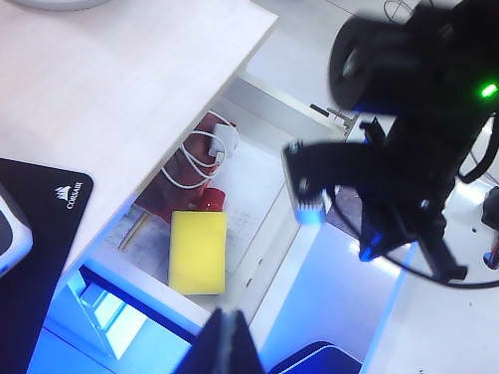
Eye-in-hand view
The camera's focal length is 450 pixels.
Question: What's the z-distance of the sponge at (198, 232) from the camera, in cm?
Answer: Its depth is about 57.9 centimeters.

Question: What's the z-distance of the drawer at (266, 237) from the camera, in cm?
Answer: Its depth is about 64.9 centimeters.

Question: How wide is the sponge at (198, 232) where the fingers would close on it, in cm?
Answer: Roughly 6.7 centimeters.

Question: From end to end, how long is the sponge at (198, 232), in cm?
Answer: Roughly 9.9 centimeters.

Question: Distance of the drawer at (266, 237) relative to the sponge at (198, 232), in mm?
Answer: Best guess: 114 millimeters.

